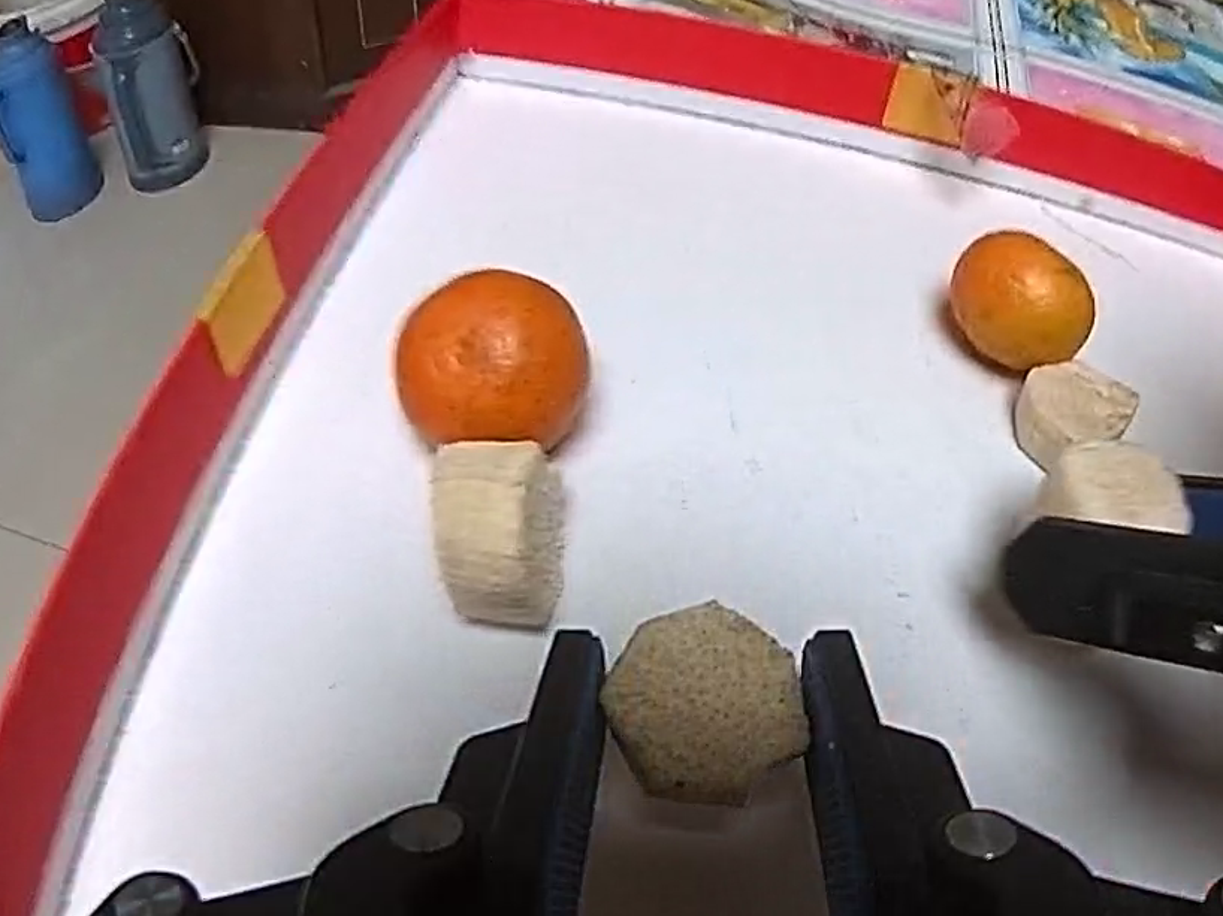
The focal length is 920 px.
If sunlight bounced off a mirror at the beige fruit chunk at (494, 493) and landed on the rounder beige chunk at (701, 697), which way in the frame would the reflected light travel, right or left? Right.
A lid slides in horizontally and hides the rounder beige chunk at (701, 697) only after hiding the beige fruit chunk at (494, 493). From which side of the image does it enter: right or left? Left.
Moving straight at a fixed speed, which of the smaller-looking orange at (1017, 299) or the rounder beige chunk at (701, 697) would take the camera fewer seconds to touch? The rounder beige chunk.
